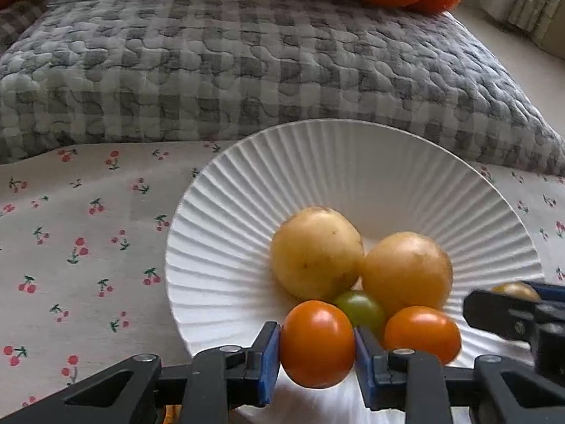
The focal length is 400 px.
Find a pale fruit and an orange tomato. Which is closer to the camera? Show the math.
Pale fruit: at (317, 249), depth: about 19.4 cm
Orange tomato: at (317, 335), depth: about 13.9 cm
Comparison: 13.9 < 19.4
Closer: orange tomato
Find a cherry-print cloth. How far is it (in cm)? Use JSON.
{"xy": [36, 285], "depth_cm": 19.7}
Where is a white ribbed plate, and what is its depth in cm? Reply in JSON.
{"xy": [385, 177], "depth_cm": 26.0}
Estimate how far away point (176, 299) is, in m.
0.17
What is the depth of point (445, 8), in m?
0.39
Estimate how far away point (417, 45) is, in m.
0.32
